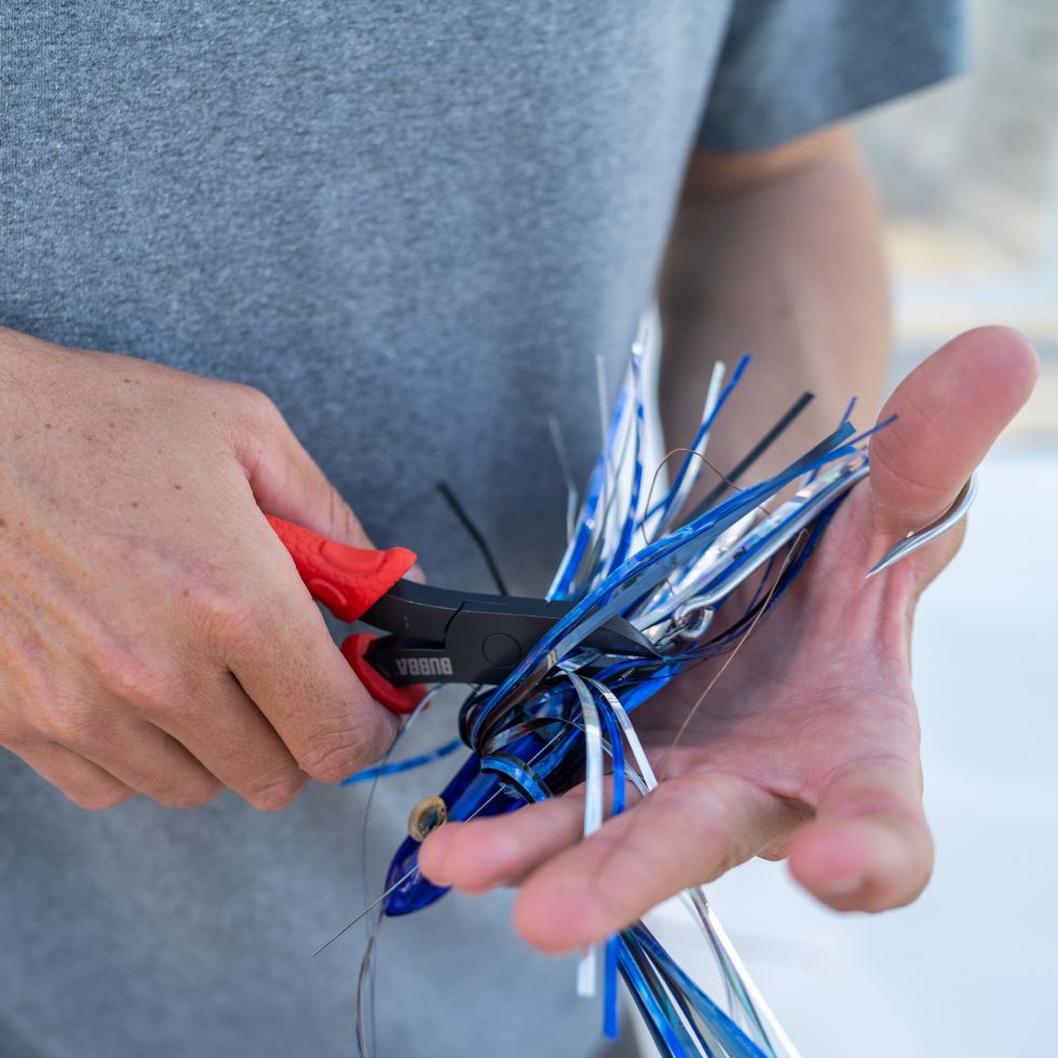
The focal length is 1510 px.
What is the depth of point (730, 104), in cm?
62.5
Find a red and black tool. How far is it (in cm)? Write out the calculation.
Pixel: (426, 619)
Edges: (307, 586), (653, 654)
Span in the image = sqrt((653 - 307)**2 + (654 - 586)**2) = 353 px
Real span ~ 10.5 cm
Distance = focal length * real span / span in the image = 1510 * 10.5 / 353 = 44.9 cm
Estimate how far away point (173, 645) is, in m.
0.402
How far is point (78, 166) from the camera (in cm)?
44.1
